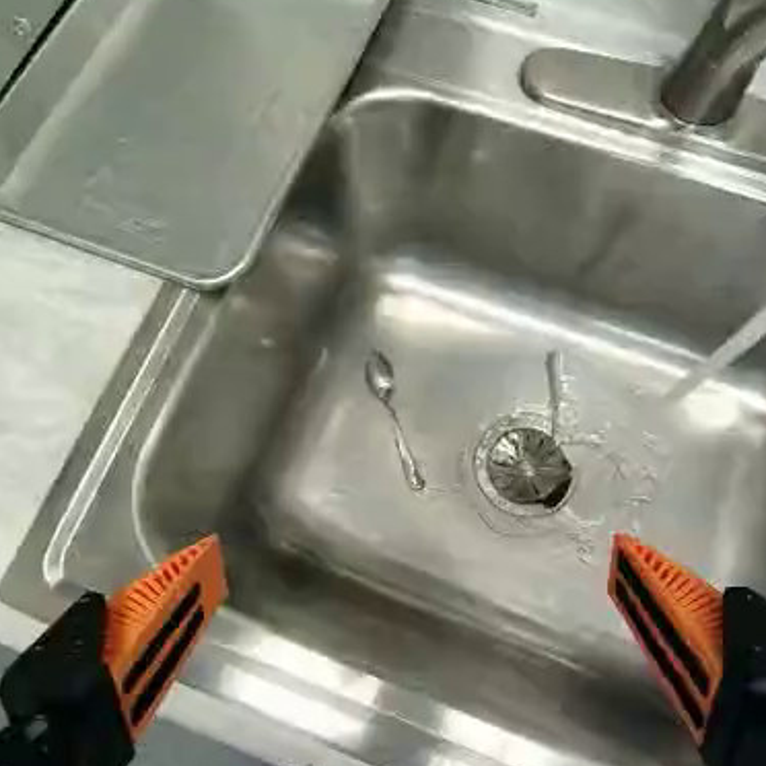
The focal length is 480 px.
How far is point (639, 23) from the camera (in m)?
0.37
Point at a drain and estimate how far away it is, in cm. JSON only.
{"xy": [528, 470], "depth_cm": 50.5}
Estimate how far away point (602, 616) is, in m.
0.46
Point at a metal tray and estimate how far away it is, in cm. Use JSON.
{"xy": [157, 126], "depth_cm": 35.9}
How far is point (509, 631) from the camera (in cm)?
46.4
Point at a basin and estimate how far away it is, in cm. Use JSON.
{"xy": [542, 264], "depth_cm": 46.3}
